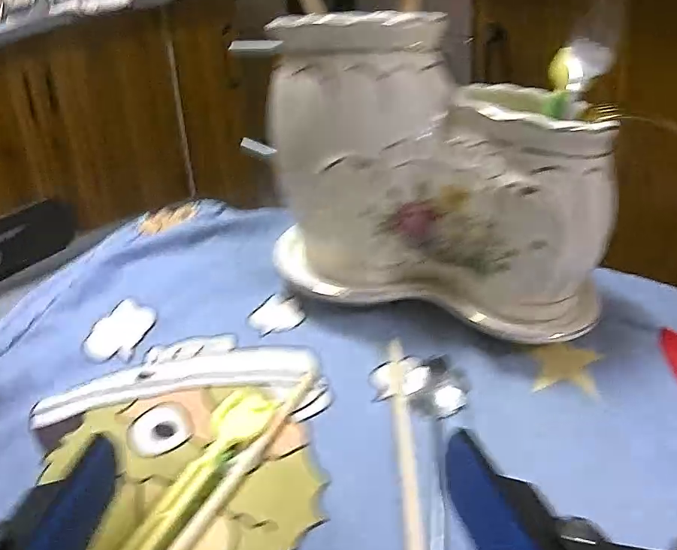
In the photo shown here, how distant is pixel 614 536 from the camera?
0.432 feet

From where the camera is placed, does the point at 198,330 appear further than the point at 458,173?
Yes

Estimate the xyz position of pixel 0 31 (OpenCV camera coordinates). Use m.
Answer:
(-0.846, -0.675, 0.847)

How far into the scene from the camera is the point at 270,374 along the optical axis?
0.699ft

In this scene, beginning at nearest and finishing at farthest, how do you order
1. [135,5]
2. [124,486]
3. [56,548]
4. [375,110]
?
1. [56,548]
2. [124,486]
3. [375,110]
4. [135,5]

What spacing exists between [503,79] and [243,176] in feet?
2.475

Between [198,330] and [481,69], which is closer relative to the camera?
[198,330]

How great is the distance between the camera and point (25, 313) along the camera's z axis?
244mm

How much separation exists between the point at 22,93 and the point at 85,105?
19.3cm

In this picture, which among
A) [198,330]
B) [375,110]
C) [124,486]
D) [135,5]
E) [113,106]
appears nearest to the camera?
[124,486]

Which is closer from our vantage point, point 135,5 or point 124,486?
point 124,486

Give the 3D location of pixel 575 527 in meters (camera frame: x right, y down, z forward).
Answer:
(0.050, 0.048, 0.074)

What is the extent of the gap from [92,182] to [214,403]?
1.266m

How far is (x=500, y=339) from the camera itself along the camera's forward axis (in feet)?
0.750

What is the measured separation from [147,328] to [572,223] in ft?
0.712

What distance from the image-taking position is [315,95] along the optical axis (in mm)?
186

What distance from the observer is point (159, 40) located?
1.156 metres

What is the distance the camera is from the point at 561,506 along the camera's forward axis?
0.480 ft

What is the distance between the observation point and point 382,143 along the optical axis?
0.616 ft

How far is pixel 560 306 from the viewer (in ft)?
0.668

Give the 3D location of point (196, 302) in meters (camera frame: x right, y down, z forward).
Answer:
(-0.081, 0.015, 0.257)

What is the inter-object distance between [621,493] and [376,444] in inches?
4.26

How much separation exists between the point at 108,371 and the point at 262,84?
2.541 ft
